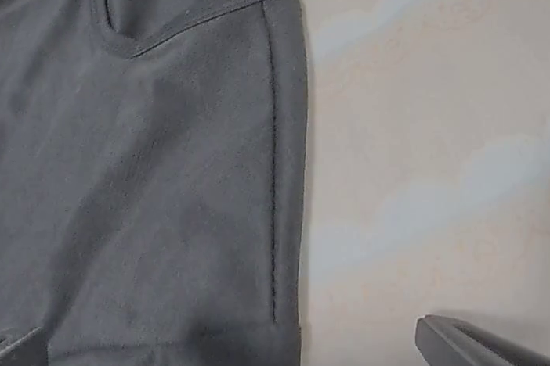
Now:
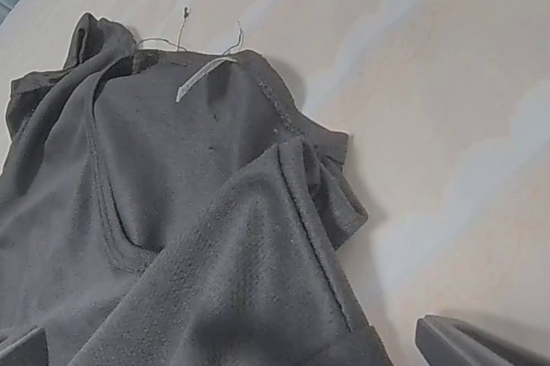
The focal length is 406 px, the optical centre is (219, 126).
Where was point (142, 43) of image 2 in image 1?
out of view
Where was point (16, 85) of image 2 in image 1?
out of view
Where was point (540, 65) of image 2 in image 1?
out of view
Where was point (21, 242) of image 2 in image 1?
[7, 34]
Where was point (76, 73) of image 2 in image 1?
out of view
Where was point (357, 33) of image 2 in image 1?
out of view
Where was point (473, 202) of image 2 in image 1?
[395, 11]
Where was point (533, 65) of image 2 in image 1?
out of view
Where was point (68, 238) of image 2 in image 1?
[57, 23]
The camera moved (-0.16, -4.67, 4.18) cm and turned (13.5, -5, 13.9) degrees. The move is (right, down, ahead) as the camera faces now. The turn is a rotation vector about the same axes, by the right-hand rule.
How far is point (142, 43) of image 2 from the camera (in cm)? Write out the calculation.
Match in image 1: out of view, so can't triangulate
Depth by eye ≈ 30.2 cm
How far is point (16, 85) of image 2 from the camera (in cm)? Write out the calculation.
Match in image 1: out of view, so can't triangulate
Depth by eye ≈ 36.5 cm
